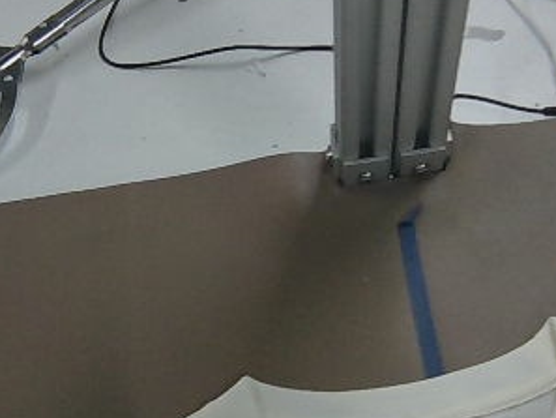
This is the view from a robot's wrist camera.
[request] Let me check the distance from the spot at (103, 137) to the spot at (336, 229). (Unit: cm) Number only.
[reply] 26.4
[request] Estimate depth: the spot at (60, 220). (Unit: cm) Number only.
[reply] 52.5
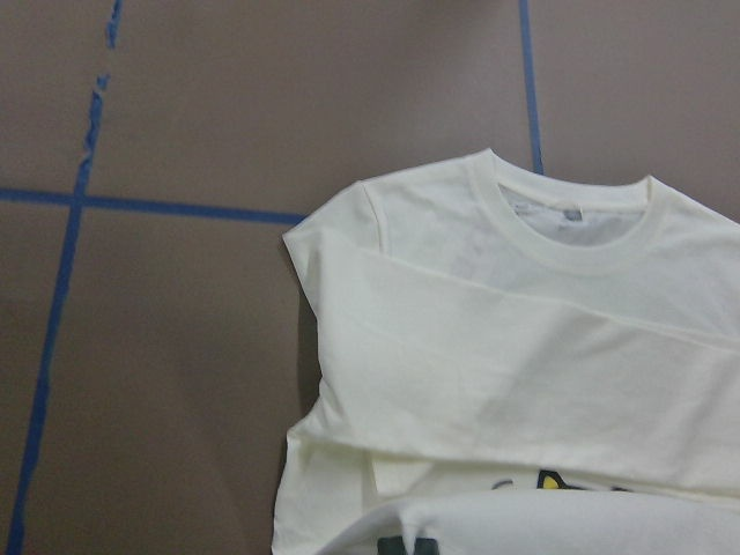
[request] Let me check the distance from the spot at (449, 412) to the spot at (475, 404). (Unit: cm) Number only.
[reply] 2.3
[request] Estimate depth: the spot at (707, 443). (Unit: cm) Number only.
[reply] 45.8
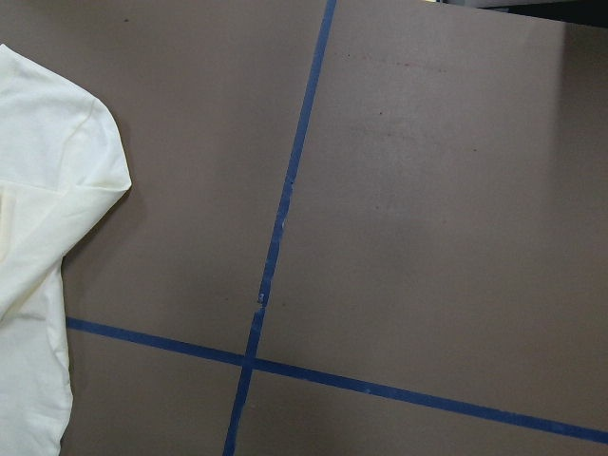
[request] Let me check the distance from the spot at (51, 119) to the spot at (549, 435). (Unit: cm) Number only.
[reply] 56.9
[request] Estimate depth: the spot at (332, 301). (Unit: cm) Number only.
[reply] 41.3
